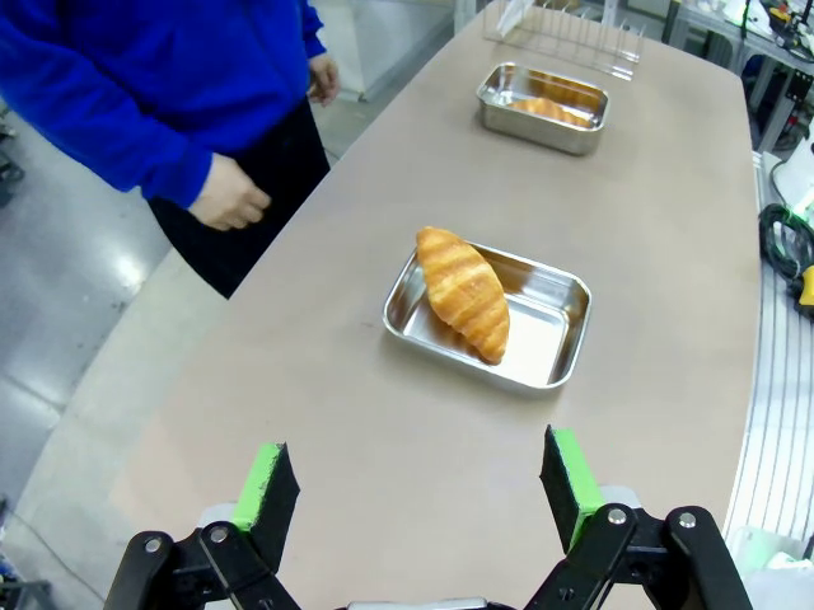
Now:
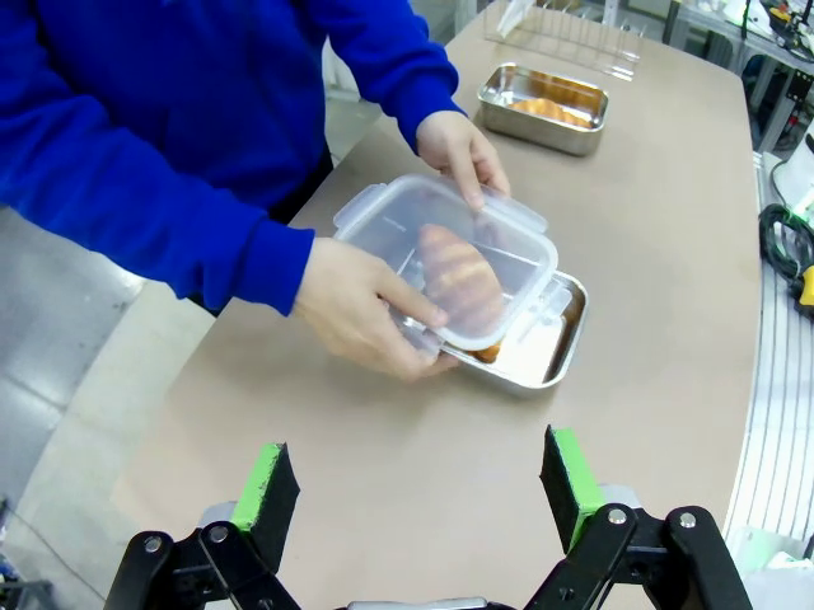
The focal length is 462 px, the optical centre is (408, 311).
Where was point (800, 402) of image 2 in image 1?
[800, 401]
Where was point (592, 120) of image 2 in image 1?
[591, 119]
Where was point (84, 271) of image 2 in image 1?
[83, 272]
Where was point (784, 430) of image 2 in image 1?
[783, 429]
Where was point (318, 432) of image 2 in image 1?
[317, 432]
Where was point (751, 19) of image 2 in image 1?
[750, 19]
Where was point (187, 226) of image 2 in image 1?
moved
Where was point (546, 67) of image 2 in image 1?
[545, 67]
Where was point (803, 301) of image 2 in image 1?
[802, 301]
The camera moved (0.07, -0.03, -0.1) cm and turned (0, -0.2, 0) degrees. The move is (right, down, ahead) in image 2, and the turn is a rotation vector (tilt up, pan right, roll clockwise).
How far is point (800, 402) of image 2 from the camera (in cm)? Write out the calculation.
In image 1: (800, 401)
Lens distortion: too large to triangulate
Depth by eye ≈ 52.6 cm
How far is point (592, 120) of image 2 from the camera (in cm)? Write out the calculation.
In image 1: (591, 119)
Lens distortion: too large to triangulate
Depth by eye ≈ 62.9 cm
